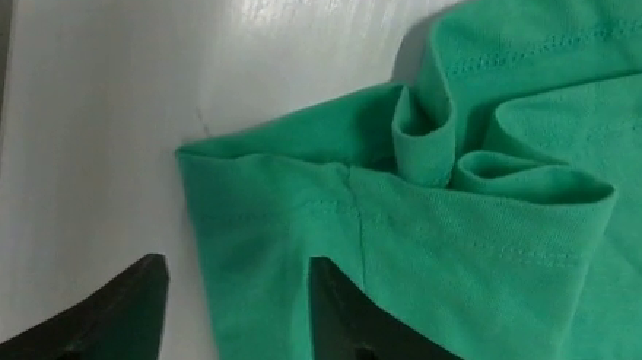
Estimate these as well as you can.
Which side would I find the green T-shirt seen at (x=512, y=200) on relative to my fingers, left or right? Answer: right
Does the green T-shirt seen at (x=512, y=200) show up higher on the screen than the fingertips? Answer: yes
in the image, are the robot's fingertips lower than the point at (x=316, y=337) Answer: no
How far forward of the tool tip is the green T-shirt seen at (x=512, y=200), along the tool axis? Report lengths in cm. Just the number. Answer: 0.7
